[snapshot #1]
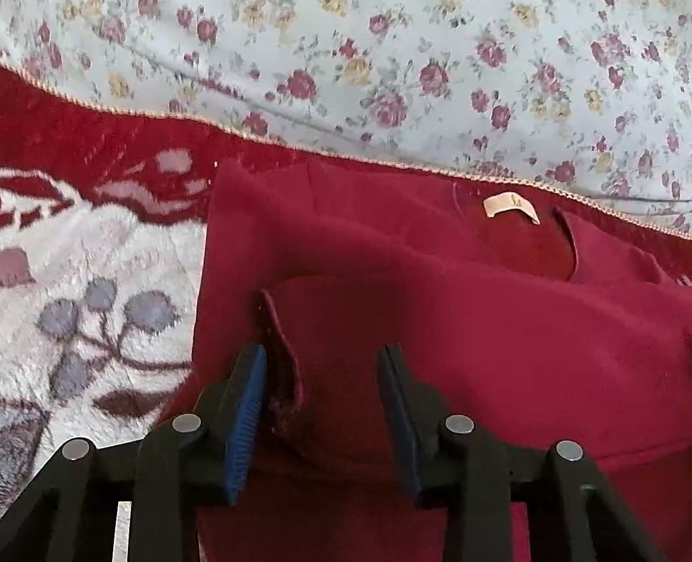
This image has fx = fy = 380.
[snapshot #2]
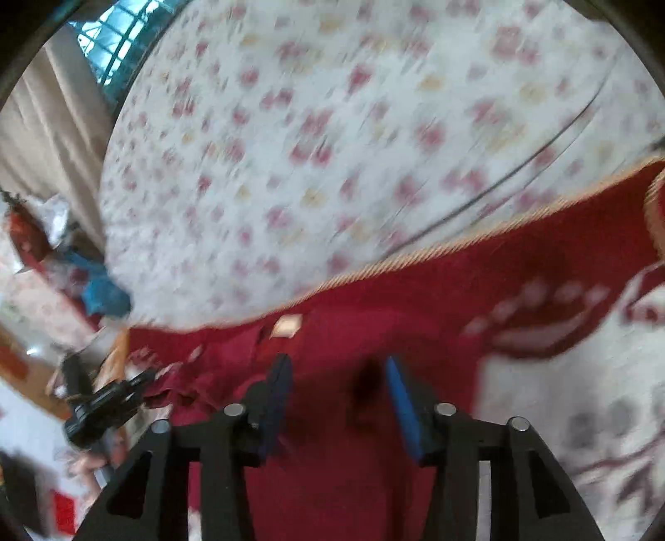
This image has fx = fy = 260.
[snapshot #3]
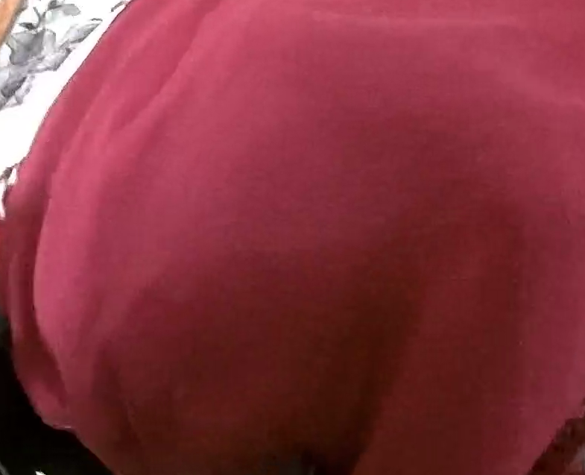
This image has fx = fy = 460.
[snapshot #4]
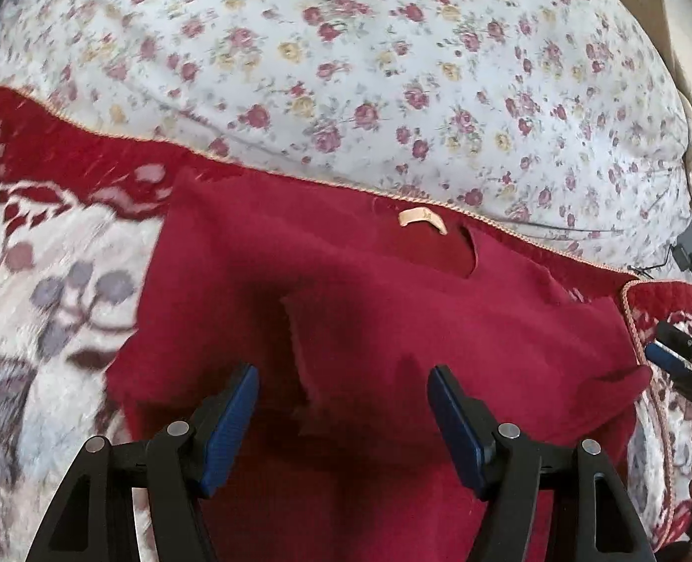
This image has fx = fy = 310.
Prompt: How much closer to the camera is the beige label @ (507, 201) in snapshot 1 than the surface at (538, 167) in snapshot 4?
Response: 5.7 centimetres

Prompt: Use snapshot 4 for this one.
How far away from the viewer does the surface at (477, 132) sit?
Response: 30.5 centimetres

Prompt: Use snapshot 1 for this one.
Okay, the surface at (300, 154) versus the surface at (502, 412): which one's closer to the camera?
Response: The surface at (502, 412)

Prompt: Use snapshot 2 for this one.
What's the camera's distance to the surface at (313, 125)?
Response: 24.3 centimetres

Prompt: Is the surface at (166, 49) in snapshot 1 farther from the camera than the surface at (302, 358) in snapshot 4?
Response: Yes

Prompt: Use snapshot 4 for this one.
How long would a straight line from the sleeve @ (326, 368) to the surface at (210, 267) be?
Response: 7.9 centimetres

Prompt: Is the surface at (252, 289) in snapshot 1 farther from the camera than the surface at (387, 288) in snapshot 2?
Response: No

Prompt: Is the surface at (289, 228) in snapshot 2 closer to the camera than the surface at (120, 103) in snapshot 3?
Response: No

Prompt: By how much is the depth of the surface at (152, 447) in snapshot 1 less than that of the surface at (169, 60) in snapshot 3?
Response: 14.7 centimetres

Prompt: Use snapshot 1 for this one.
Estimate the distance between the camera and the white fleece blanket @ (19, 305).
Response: 15.3 centimetres

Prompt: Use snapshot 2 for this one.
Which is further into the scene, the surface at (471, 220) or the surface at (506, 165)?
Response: The surface at (471, 220)

